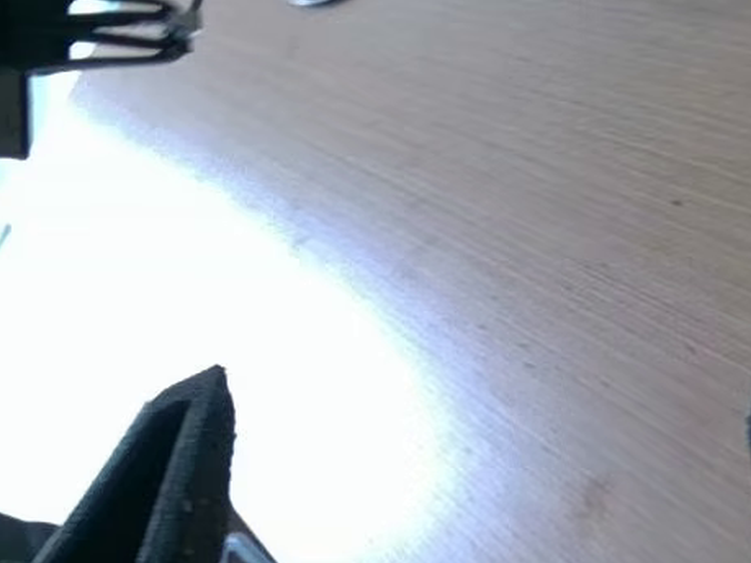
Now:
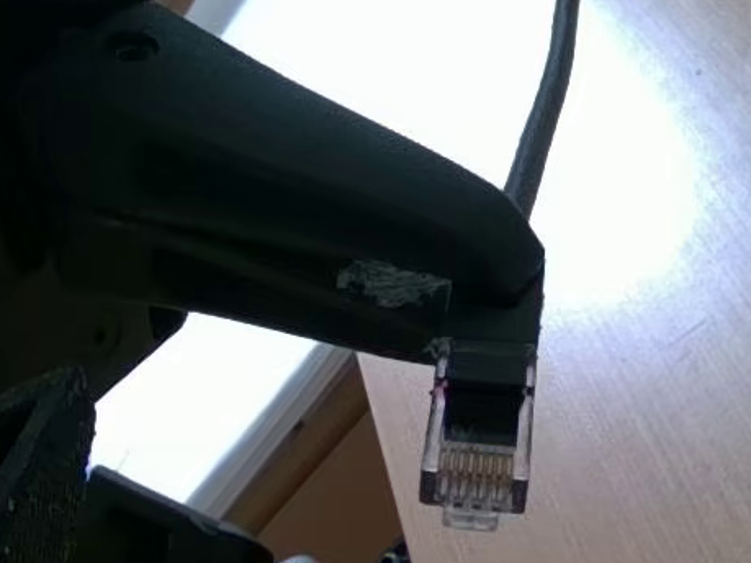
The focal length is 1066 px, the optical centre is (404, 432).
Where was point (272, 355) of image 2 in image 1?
hidden
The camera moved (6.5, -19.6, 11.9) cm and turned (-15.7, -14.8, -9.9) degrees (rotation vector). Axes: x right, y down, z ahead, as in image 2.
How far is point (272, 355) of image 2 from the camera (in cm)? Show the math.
In image 1: hidden, so can't triangulate
Depth ≈ 131.2 cm
